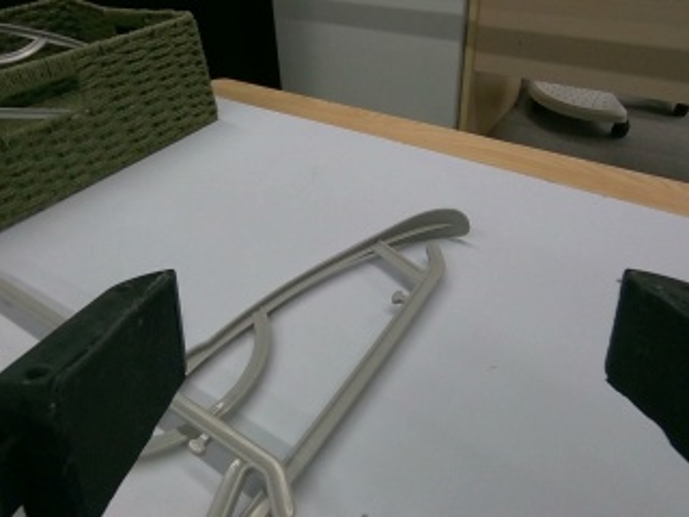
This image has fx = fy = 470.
closest to cam between the table cover located at (543, 324) and point (653, 164)? Answer: table cover located at (543, 324)
Estimate the camera's range to point (29, 343). Answer in mm. Leave out the unit. Answer: 314
For this photo, is point (591, 281) or point (235, 171) closer to the camera? Answer: point (591, 281)
How much extra depth does point (491, 115) have over point (270, 306)? Answer in mm. Leave out the unit. Answer: 1417
distance from camera to point (330, 177)? Answer in mm. Leave out the unit. Answer: 452
How far is the table cover located at (543, 324) from point (653, 164)? Answer in mm. Leave out the unit. Answer: 1559
